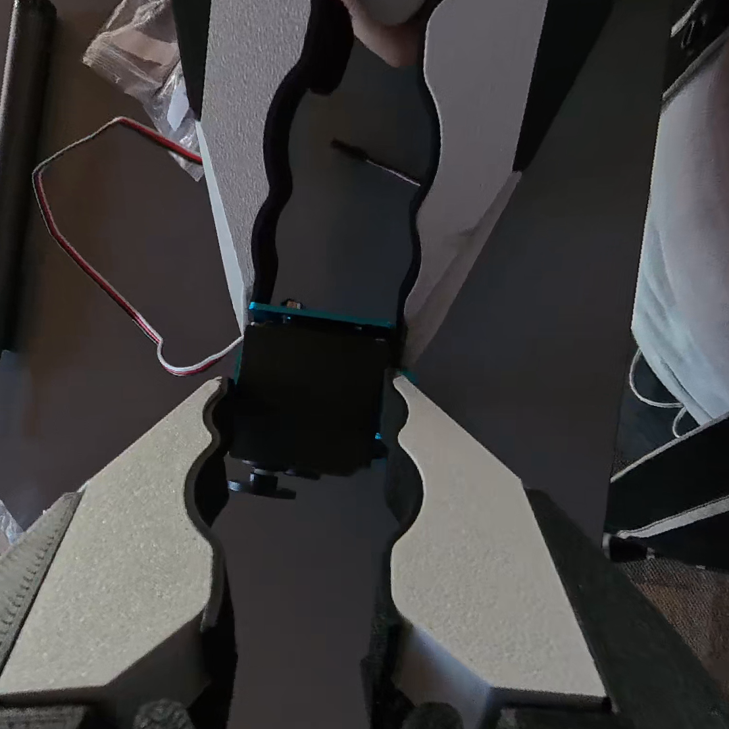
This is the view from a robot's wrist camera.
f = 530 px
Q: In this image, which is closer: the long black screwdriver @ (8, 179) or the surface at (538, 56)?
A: the surface at (538, 56)
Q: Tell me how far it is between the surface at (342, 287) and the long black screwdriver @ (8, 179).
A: 152 millimetres
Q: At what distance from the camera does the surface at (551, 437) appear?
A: 196 millimetres
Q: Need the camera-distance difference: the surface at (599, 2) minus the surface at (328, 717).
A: -62 millimetres
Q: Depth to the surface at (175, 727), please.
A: 52 millimetres
